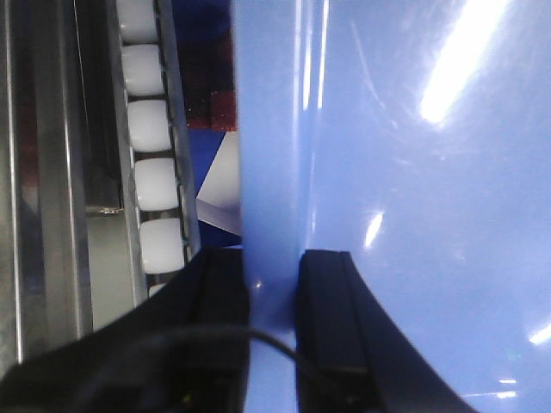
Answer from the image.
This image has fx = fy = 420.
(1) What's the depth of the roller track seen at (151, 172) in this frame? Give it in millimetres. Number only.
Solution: 253
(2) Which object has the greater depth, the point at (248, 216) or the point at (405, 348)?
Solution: point at (248, 216)
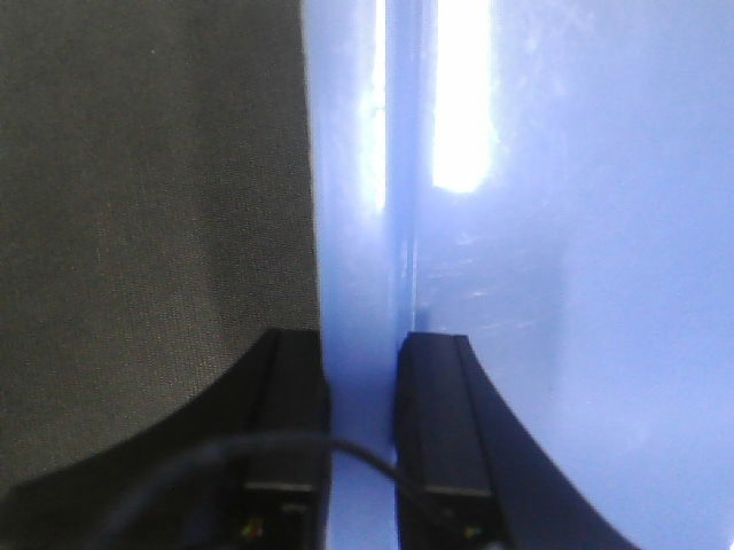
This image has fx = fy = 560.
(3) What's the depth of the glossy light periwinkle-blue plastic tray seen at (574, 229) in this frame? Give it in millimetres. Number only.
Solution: 148
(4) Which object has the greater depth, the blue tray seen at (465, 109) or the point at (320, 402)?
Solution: blue tray seen at (465, 109)
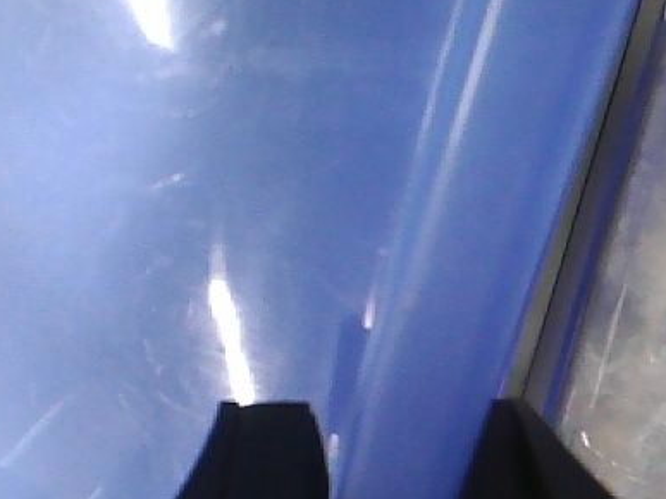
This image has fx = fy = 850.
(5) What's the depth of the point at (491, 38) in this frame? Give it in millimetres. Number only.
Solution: 145
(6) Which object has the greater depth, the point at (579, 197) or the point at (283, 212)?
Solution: point at (579, 197)
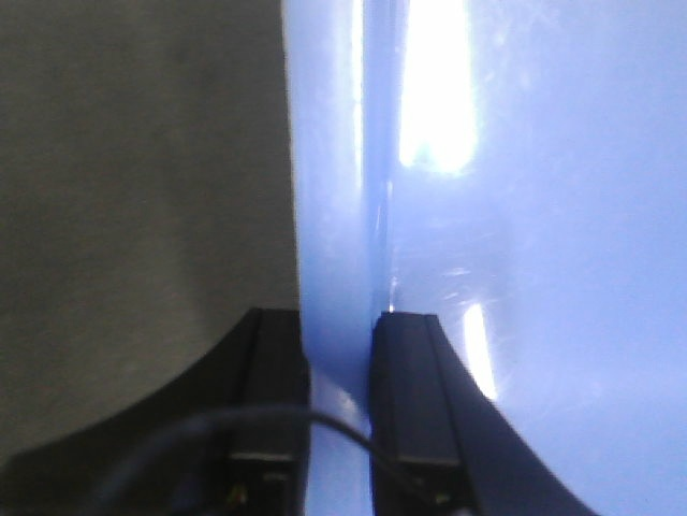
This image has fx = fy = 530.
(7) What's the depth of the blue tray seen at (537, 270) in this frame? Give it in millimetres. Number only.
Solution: 159
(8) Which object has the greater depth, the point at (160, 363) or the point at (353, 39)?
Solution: point at (160, 363)
